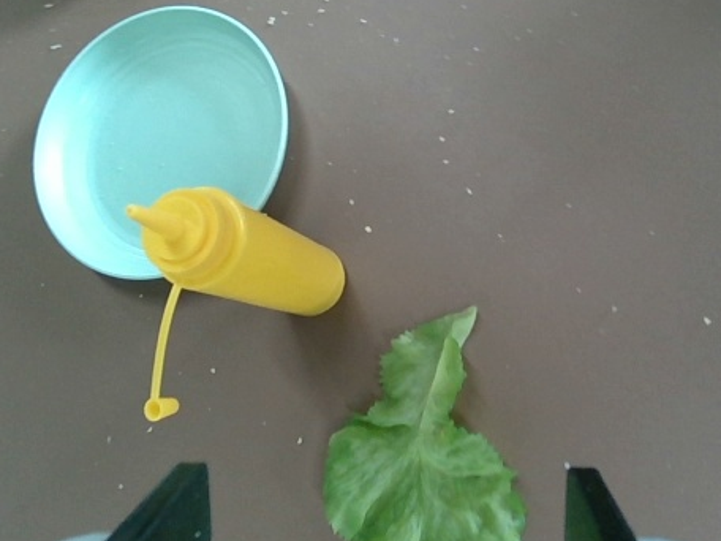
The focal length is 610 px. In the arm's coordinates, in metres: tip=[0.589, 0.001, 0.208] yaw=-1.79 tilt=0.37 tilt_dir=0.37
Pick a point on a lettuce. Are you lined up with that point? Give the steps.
Lettuce: pixel (421, 480)
Going straight down, the gripper lands at: (489, 422)
Offset right in the image ≈ -0.040 m
Offset up in the image ≈ -0.032 m
Image right, in the arm's axes = (cos(yaw), sin(yaw)) = (cos(-1.79), sin(-1.79)) = (-0.217, -0.976)
Image up, in the arm's axes = (-sin(yaw), cos(yaw)) = (0.976, -0.217)
Move = offset right * image right + offset up * image up = -0.040 * (-0.217, -0.976) + (-0.032) * (0.976, -0.217) = (-0.023, 0.046) m
Target = tip + move = (0.589, 0.001) + (-0.023, 0.046) = (0.566, 0.047) m
Length of the move = sqrt((-0.023)^2 + 0.046^2) = 0.051 m
Lined up (within 0.02 m)? 0.051 >= 0.02, so no
